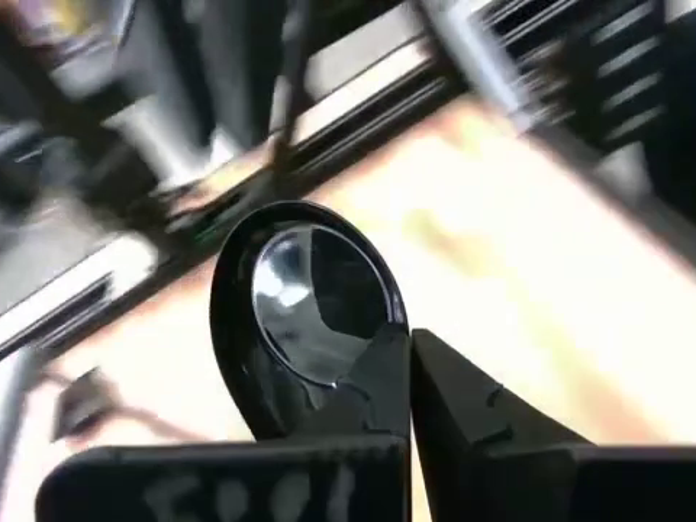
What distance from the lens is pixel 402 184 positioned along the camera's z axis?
443mm

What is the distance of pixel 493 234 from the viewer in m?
0.350

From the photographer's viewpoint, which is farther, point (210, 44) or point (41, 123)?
point (41, 123)

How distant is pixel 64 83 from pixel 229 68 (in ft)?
1.202

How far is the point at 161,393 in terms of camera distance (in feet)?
1.411

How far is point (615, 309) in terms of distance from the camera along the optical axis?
26.8 cm

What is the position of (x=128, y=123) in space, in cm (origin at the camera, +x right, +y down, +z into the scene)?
(-20.6, -12.9, 45.2)

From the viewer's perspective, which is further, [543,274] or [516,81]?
[516,81]

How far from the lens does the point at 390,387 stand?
7.4cm

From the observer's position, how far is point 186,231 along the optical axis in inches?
20.92

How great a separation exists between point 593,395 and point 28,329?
66.9 centimetres

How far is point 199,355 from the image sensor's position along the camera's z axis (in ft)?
1.438

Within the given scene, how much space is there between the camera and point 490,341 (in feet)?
0.972

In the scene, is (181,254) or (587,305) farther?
(181,254)

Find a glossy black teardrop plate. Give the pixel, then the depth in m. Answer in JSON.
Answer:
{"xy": [309, 308], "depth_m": 0.125}

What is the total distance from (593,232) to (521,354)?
100mm

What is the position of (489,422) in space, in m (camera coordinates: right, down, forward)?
(0.019, 0.022, 0.063)

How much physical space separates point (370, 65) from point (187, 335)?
0.348 meters
